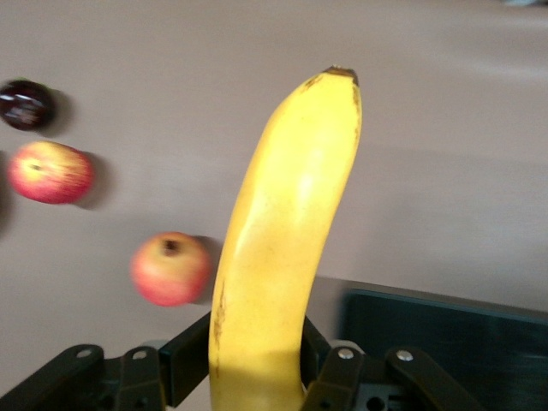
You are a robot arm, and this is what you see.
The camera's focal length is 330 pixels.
Checking point (53, 376) against point (47, 217), the one with less depth is point (53, 376).
The depth of the banana seen at (287, 241) is 10.6 centimeters.
Seen from the camera, point (106, 284) lies at a depth of 40.7 centimeters.
distance from point (257, 192) to the banana seen at (287, 241) is roughly 1.8 centimeters
Point (509, 349) sits 33.7 centimeters from the camera.
Point (257, 192) appears at a camera distance of 10.7 centimeters.
Relative to the camera, point (63, 210) sits at a depth of 42.1 centimeters.
